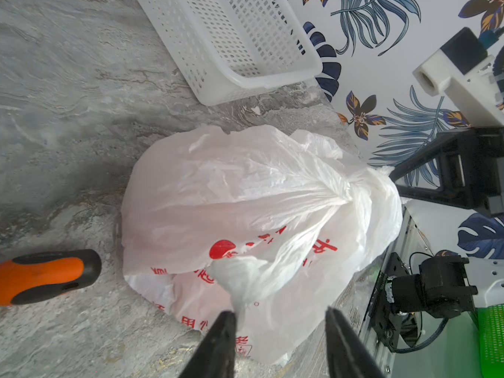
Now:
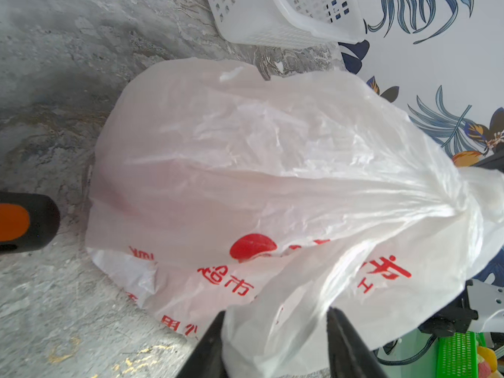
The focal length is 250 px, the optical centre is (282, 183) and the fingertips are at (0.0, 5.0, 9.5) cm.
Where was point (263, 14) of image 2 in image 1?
[225, 85]
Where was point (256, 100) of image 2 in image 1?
[210, 160]
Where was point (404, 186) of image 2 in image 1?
[310, 191]
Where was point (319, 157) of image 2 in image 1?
[251, 186]
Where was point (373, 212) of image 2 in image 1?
[288, 211]
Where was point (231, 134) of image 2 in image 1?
[198, 184]
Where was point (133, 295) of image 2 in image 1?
[161, 305]
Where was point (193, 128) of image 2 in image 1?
[176, 186]
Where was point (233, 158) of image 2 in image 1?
[202, 198]
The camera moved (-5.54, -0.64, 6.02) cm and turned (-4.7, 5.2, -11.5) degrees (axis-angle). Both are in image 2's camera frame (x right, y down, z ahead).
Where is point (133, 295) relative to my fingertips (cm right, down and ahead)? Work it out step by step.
Same point in image 1: (161, 305)
Lens distortion: small
With the camera's turn undone = (161, 305) rotated by (4.7, -5.2, 11.5) degrees = (115, 257)
Shift in y = 257 − 295 = -38 px
Pixels from centre = 257 − 183 = 74 px
Depth = (focal length × move down − pixels from centre × move ahead) ÷ shift = (250 × (-0.64) − 74 × 6.02) ÷ (-38) = (-160 − 445.48) ÷ (-38) = -605.48 ÷ (-38) = 15.9 cm
Right of the camera ≈ -9.4 cm
Down from the camera ≈ 6.7 cm
Offset = (right, down, depth) − fingertips = (-9.4, 6.7, 15.9) − (0.0, 5.0, 9.5) = (-9.4, 1.7, 6.4) cm
Between the fingers? no
